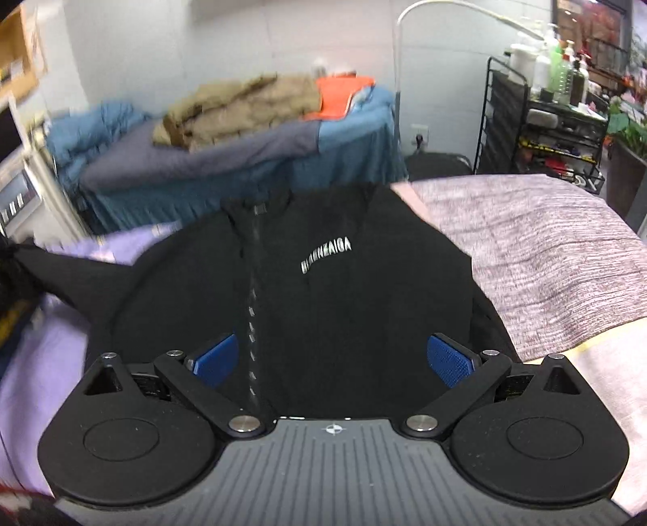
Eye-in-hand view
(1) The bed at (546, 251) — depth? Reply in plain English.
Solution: The bed at (546, 251) sits about 371 mm away.
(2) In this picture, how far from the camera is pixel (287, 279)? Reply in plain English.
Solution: Its depth is about 423 mm.
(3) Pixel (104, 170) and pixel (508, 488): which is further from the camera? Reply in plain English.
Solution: Farther: pixel (104, 170)
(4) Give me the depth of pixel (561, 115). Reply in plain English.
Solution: The camera is 607 mm from pixel (561, 115).
